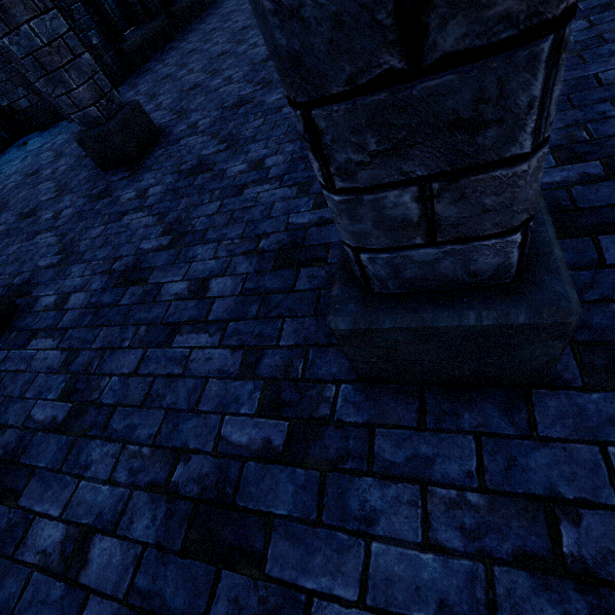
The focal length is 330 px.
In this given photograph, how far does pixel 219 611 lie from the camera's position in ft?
3.88

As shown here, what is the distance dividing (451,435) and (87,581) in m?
1.62

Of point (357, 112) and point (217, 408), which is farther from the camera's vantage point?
point (217, 408)

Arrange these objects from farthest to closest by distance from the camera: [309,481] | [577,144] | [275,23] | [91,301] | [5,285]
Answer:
[5,285]
[91,301]
[577,144]
[309,481]
[275,23]

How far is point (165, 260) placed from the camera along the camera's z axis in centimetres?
271

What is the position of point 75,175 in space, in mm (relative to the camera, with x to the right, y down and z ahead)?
(-3548, -2028, 5118)

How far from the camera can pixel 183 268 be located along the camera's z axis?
2.54 m

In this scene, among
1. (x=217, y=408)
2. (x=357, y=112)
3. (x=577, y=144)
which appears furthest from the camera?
(x=577, y=144)

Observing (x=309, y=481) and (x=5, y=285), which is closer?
(x=309, y=481)

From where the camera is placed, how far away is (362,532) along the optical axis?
1162 mm

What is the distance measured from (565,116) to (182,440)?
2.93 meters

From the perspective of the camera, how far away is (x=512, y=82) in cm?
54

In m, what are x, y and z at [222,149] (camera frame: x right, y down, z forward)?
(-0.94, -1.76, 3.67)

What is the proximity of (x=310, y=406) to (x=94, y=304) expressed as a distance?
2150mm

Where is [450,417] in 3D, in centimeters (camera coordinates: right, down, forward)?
(56, 43, 127)

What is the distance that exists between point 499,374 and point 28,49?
17.5ft

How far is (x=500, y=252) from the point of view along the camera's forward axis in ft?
2.78

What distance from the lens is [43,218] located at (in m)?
4.43

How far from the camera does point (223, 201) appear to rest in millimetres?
2952

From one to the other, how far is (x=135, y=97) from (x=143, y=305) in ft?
22.7

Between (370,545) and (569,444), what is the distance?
752 mm

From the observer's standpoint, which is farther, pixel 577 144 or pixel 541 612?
pixel 577 144

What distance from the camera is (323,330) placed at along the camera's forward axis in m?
1.73
